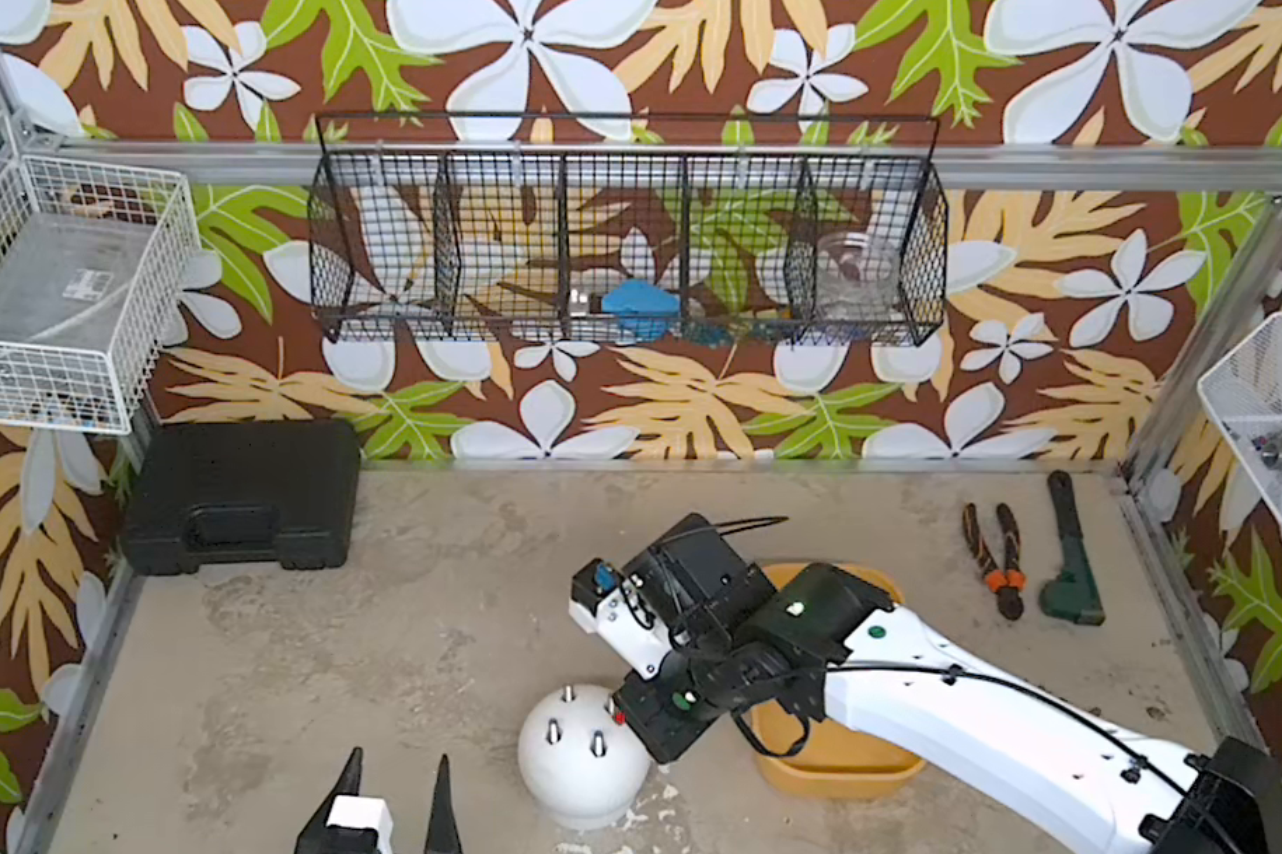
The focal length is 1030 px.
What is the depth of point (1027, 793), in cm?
51.7
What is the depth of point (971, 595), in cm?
111.6
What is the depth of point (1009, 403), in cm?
118.9
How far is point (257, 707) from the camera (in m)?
1.025
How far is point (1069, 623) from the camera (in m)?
1.087
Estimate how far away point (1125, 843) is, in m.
0.470
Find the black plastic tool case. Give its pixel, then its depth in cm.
(254, 493), 120.6 cm
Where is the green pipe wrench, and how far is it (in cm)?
(1073, 594), 110.2 cm
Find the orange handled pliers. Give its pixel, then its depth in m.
(1008, 583), 1.108 m
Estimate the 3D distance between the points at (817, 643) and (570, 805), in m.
0.382
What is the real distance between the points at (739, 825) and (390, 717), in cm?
35.5
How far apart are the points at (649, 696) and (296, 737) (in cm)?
43.2
